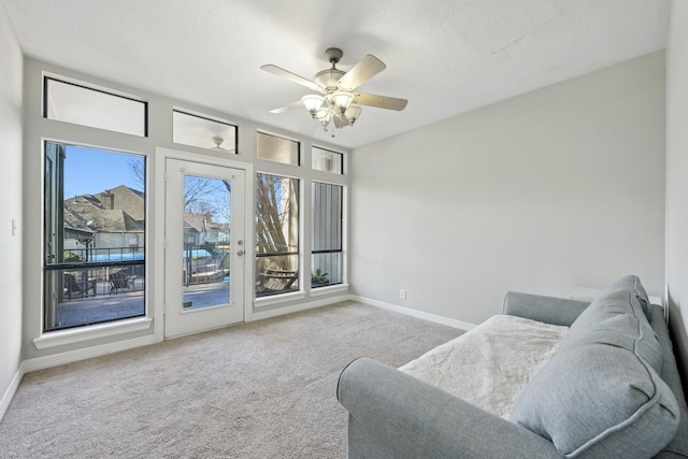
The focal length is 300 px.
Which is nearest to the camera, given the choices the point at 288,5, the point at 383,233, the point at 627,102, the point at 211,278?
the point at 288,5

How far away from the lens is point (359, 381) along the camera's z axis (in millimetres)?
1097

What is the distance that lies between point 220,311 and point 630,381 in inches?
150

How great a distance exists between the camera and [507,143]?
333 cm

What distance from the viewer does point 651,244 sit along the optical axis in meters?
2.50

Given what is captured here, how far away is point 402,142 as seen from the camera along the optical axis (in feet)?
14.5

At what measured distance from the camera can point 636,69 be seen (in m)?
2.56

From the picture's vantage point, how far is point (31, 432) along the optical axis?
1.80 metres

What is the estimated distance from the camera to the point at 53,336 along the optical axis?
8.74ft

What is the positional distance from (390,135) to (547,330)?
335cm

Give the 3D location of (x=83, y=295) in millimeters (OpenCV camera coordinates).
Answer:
(-2530, 636, 2926)

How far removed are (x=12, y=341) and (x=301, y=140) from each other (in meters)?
3.67

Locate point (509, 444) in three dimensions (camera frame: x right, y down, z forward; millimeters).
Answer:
(428, 557, 781)

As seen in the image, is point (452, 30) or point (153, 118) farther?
point (153, 118)

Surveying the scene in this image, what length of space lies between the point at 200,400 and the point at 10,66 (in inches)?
108

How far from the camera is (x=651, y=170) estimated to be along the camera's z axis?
250 cm

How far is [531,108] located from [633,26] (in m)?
1.02

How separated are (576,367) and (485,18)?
2.26 m

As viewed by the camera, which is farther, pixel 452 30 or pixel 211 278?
pixel 211 278

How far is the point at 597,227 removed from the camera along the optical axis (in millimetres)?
2768

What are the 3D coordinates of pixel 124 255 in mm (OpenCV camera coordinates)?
(-2279, 267, 3125)

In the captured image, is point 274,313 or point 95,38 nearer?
point 95,38

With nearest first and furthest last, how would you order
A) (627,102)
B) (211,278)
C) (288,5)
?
(288,5), (627,102), (211,278)
